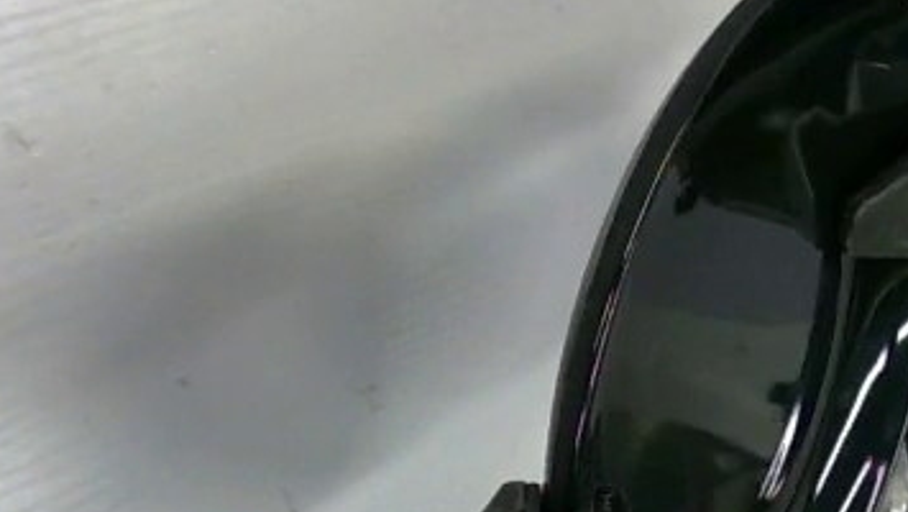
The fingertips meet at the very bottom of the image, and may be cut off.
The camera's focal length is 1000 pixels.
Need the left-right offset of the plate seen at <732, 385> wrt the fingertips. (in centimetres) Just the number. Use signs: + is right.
3.3
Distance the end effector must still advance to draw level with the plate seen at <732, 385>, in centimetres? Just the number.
4.7
